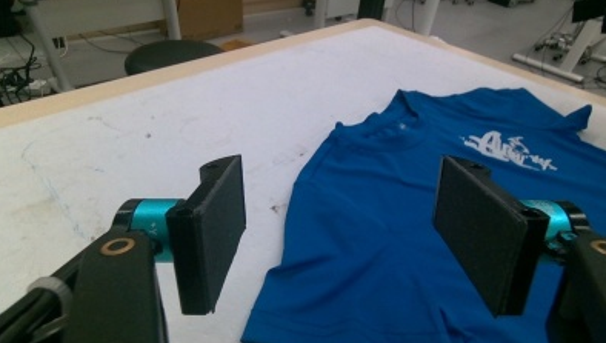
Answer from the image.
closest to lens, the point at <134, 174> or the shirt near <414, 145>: point at <134, 174>
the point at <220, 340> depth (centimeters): 18.7
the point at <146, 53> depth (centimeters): 104.3
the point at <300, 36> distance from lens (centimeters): 58.4
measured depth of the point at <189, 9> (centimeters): 208.2
